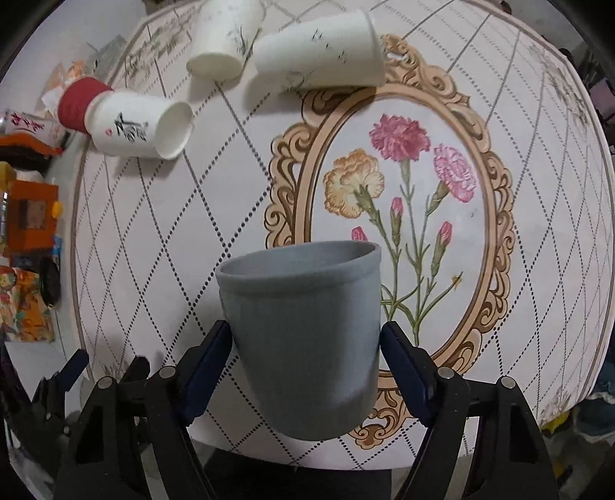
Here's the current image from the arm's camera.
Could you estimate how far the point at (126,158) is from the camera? about 19.5 cm
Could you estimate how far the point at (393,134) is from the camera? about 15.7 cm
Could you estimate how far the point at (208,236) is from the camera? about 18.3 cm
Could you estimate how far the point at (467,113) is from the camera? about 14.5 cm
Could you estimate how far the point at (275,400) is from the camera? about 9.7 cm
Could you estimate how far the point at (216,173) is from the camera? about 17.9 cm
